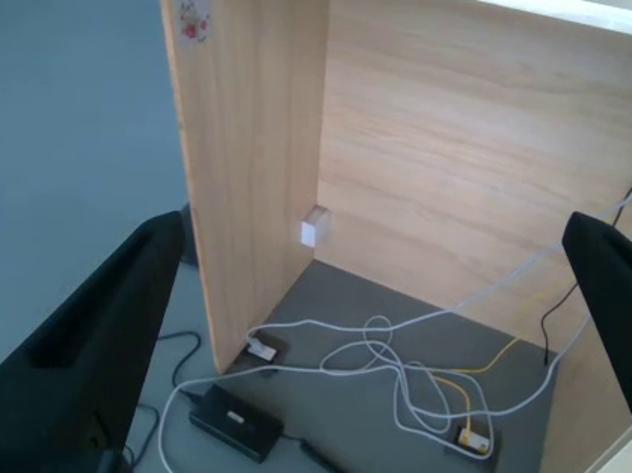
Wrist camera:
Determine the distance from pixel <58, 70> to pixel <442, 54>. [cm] 189.1 centimetres.
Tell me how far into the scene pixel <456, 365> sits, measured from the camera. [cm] 128.7 centimetres.
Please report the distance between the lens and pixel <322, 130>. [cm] 123.8 centimetres.
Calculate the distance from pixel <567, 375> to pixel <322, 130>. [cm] 83.4 centimetres.
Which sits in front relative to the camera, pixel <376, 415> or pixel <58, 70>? Pixel <376, 415>.
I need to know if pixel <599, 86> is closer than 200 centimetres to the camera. Yes.
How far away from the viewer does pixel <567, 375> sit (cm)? 114.6 centimetres.
